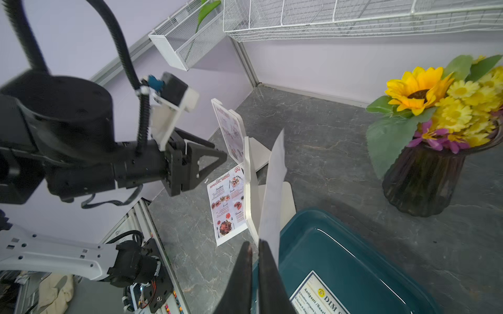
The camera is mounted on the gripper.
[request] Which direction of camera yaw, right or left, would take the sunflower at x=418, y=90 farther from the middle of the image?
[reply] Left
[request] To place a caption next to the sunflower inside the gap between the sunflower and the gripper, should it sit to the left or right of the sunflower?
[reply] Left
